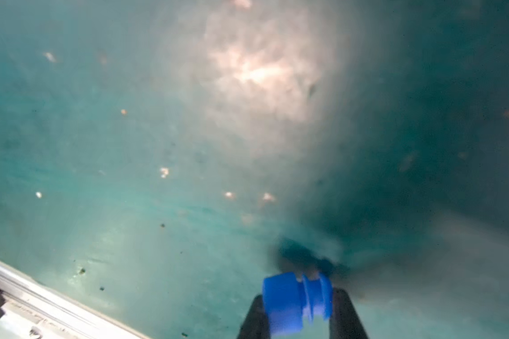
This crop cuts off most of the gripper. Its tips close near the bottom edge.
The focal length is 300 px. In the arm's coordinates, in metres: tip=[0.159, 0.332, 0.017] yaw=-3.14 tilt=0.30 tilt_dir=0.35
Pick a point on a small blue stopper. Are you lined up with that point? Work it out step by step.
Small blue stopper: pixel (294, 305)
Spot straight below the gripper: (294, 314)
Error right in the image ≈ 0.001 m
Error up in the image ≈ 0.013 m
Image right, in the arm's axes = (cos(yaw), sin(yaw)) = (cos(-3.14), sin(-3.14)) = (-1.000, -0.002)
Image up, in the arm's axes = (-sin(yaw), cos(yaw)) = (0.002, -1.000)
Move = error right × image right + error up × image up = 0.001 × (-1.000, -0.002) + 0.013 × (0.002, -1.000) = (-0.001, -0.013) m
New position = tip + move = (0.159, 0.332) + (-0.001, -0.013) = (0.158, 0.319) m
Distance to move = √((-0.001)² + (-0.013)²) = 0.013 m
Lined up (within 0.02 m)? 0.013 < 0.02, so yes
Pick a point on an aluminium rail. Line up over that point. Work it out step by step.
Aluminium rail: pixel (105, 338)
Spot straight below the gripper: (294, 314)
Error right in the image ≈ -0.133 m
Error up in the image ≈ -0.115 m
Image right, in the arm's axes = (cos(yaw), sin(yaw)) = (cos(-3.14), sin(-3.14)) = (-1.000, -0.002)
Image up, in the arm's axes = (-sin(yaw), cos(yaw)) = (0.002, -1.000)
Move = error right × image right + error up × image up = -0.133 × (-1.000, -0.002) + (-0.115) × (0.002, -1.000) = (0.133, 0.115) m
New position = tip + move = (0.159, 0.332) + (0.133, 0.115) = (0.292, 0.447) m
Distance to move = √(0.133² + 0.115²) = 0.176 m
Lined up already (within 0.02 m)? 0.176 ≥ 0.02, so no
